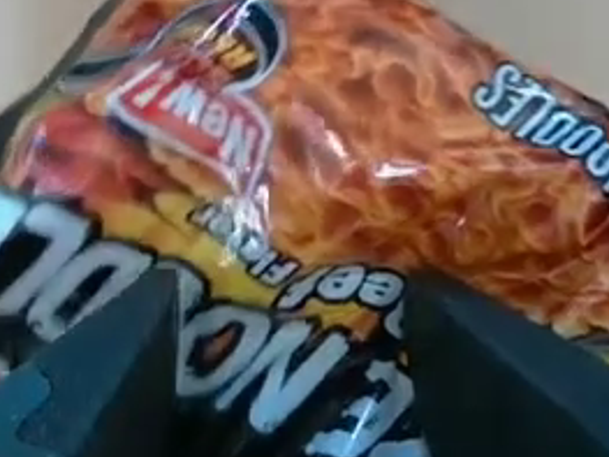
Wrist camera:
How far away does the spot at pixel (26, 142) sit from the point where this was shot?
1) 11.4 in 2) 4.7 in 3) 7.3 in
2
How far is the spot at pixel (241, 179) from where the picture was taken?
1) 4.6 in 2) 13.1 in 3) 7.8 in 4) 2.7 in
1
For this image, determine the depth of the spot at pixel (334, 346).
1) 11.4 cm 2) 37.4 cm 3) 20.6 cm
1
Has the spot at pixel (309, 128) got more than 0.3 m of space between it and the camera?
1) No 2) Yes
1
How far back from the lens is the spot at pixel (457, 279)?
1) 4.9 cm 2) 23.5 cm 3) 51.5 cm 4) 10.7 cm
4
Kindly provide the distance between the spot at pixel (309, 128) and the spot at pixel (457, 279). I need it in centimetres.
3.1 cm.
